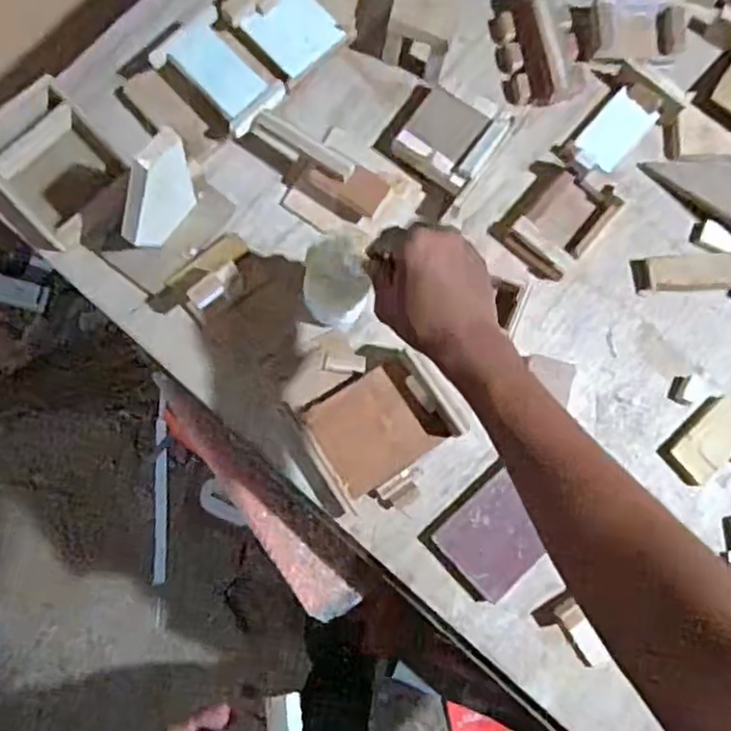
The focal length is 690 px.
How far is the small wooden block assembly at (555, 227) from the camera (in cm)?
72.1
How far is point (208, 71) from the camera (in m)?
0.680
